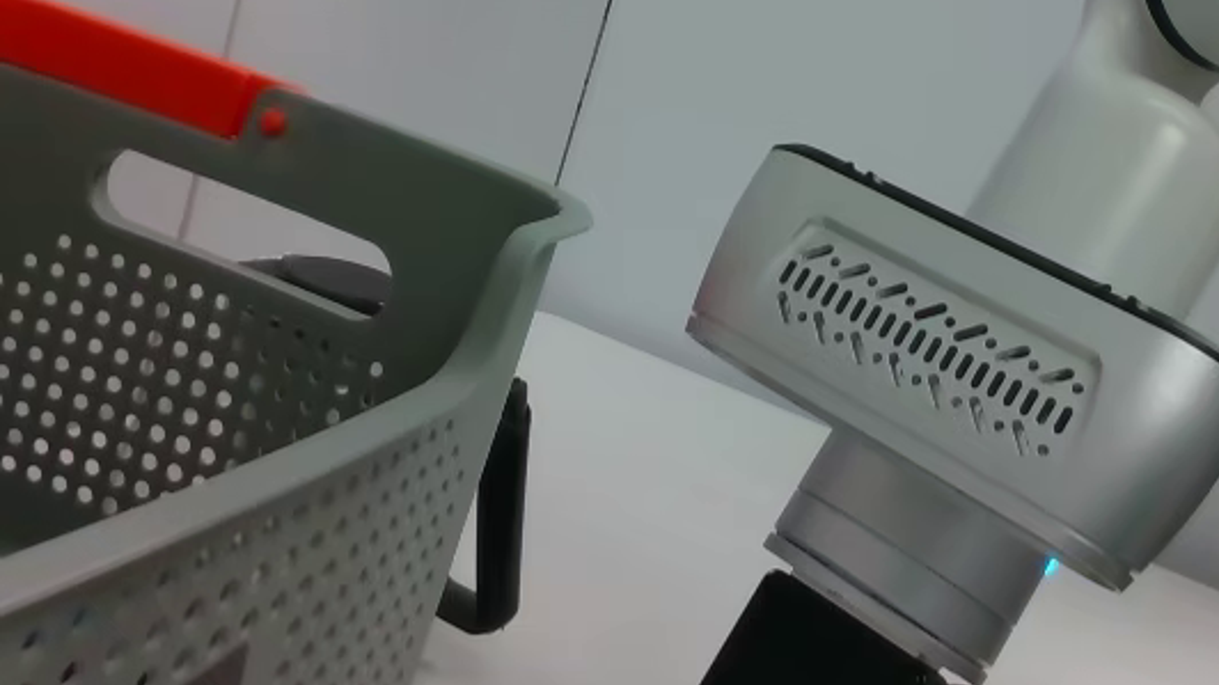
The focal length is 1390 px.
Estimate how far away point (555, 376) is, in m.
0.85
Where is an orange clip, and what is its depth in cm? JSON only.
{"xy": [140, 69], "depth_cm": 45.9}
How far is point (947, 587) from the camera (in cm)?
33.9
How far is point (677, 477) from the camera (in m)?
0.75
